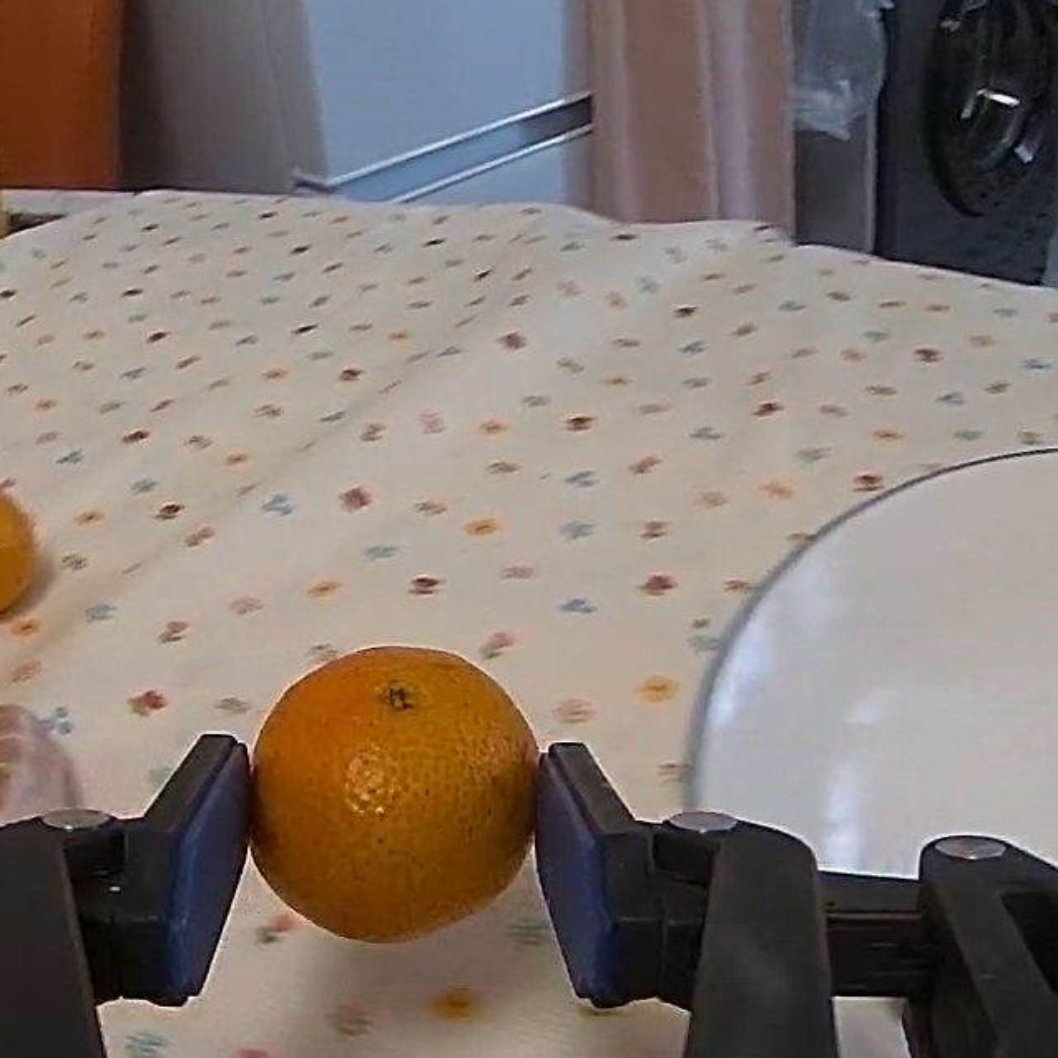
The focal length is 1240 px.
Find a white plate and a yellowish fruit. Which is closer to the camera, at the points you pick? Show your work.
White plate: pixel (949, 665), depth ~ 23.8 cm
Yellowish fruit: pixel (396, 763), depth ~ 12.9 cm
Compare the depths: 12.9 < 23.8
Closer: yellowish fruit
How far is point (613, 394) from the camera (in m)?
0.38
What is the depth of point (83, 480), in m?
0.37
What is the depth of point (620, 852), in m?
0.10
